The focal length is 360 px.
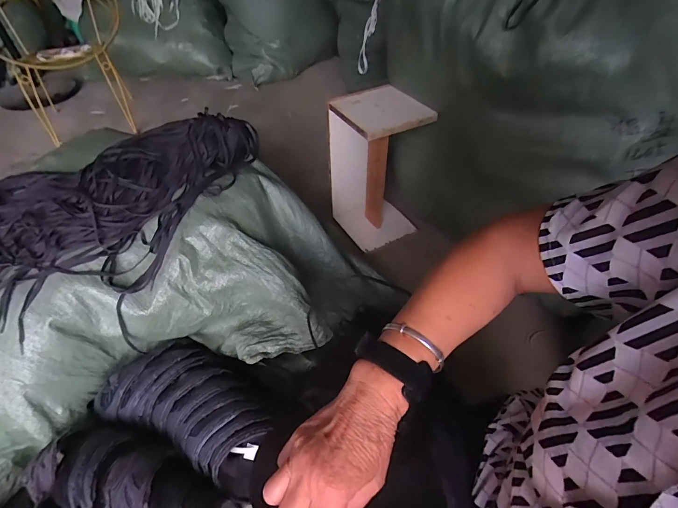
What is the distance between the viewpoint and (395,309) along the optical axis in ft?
3.232

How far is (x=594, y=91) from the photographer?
632 millimetres

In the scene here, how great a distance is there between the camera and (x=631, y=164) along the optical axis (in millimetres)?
729

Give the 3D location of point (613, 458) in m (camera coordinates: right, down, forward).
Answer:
(0.157, 0.117, 0.208)

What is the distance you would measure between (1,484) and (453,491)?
82.3 centimetres

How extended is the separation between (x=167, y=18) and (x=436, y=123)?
1.882 m

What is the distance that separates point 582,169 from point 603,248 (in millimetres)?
656

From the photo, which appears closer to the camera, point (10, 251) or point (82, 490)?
point (82, 490)

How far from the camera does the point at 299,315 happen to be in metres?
0.728

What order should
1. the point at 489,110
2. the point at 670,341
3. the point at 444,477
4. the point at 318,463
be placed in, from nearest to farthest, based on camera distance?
the point at 670,341 → the point at 318,463 → the point at 444,477 → the point at 489,110

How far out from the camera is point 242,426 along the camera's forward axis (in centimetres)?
61.3

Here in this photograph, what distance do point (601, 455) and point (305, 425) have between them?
213mm

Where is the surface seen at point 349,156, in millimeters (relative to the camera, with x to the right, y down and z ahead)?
(33, -288, 1075)

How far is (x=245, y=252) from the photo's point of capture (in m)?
0.723

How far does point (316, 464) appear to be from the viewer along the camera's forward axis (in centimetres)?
28.0

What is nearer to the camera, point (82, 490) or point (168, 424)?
point (82, 490)

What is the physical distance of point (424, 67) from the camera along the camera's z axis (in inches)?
36.97

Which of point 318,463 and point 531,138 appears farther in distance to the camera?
point 531,138

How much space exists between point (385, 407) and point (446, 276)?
0.129 m

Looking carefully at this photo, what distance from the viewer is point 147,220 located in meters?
0.732

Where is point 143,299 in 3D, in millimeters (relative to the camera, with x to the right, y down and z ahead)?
(-375, 88, 697)

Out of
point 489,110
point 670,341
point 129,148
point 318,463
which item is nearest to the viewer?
point 670,341

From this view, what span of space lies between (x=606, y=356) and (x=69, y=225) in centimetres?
83.0
